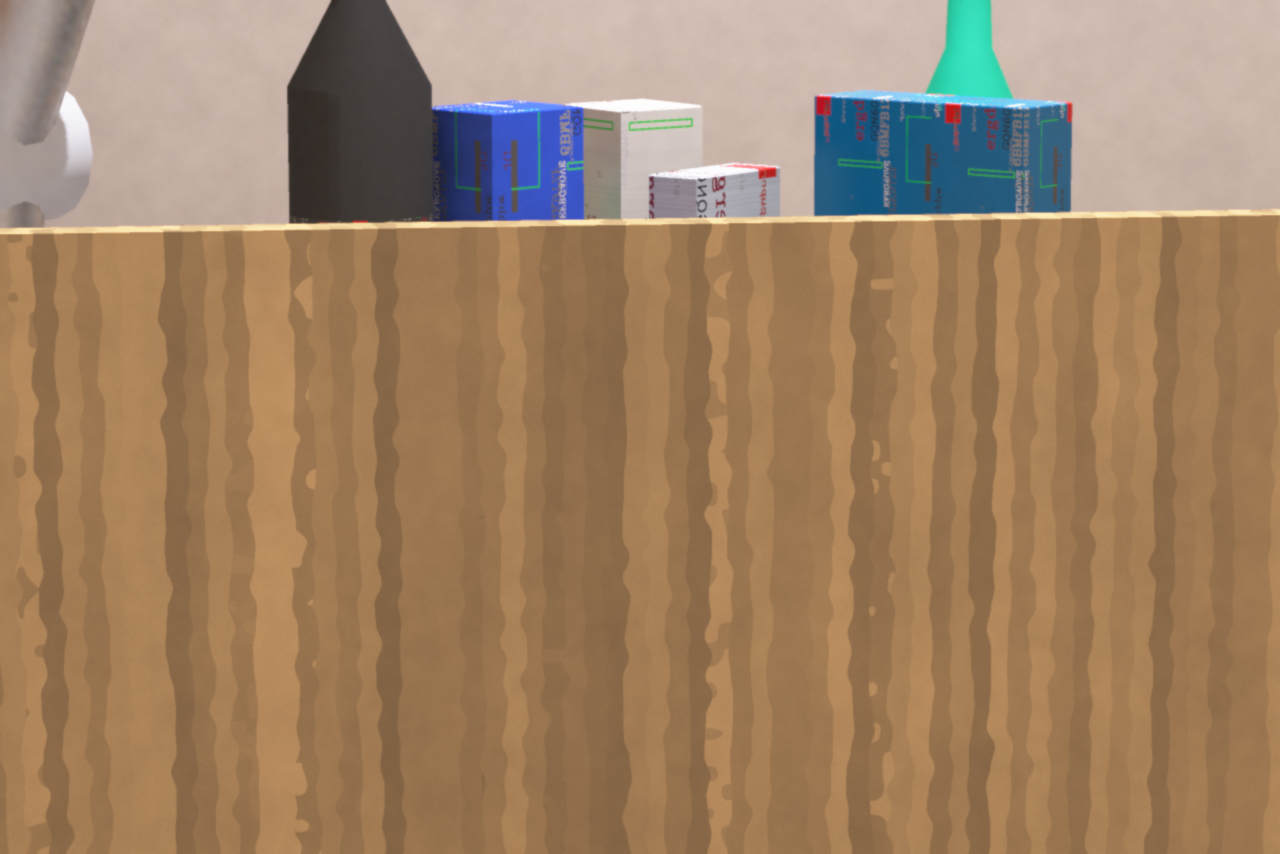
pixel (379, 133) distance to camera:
233 cm
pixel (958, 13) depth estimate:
262 cm
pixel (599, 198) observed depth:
259 cm
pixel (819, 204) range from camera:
248 cm
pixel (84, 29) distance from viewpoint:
240 cm
